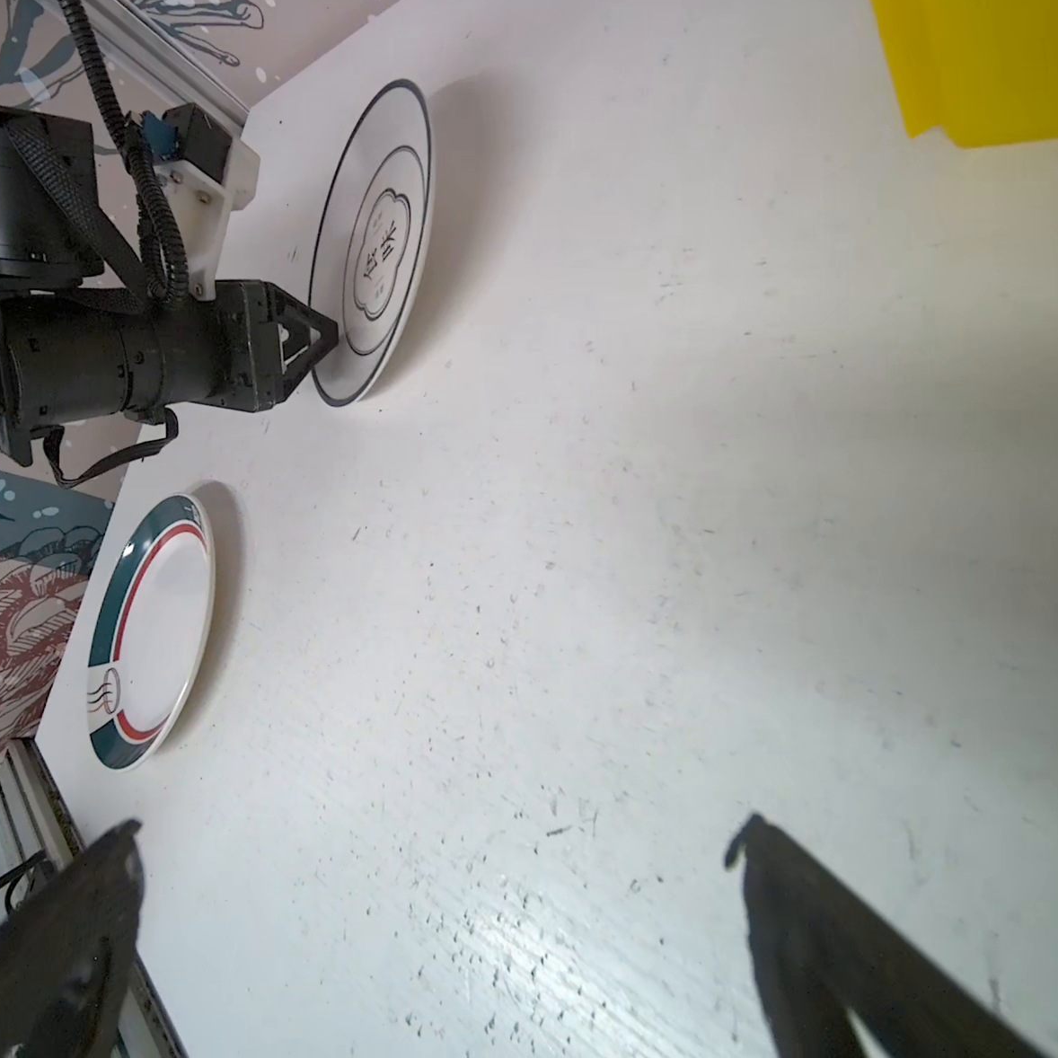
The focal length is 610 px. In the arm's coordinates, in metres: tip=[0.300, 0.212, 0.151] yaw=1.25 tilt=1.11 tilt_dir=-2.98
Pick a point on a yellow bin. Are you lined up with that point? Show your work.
Yellow bin: at (1018, 60)
Spot straight below the gripper: (741, 836)
Error right in the picture ~ 0.121 m
Error up in the picture ~ 0.172 m
Picture right, in the arm's axes = (cos(yaw), sin(yaw)) = (cos(1.25), sin(1.25)) = (0.315, 0.949)
Picture up, in the arm's axes = (-sin(yaw), cos(yaw)) = (-0.949, 0.315)
Move = error right * picture right + error up * picture up = 0.121 * (0.315, 0.949) + 0.172 * (-0.949, 0.315) = (-0.125, 0.169) m
Goal = tip + move = (0.300, 0.212) + (-0.125, 0.169) = (0.175, 0.381) m
Length of the move = sqrt((-0.125)**2 + 0.169**2) = 0.210 m
Lined up (within 0.02 m)? 0.210 >= 0.02, so no
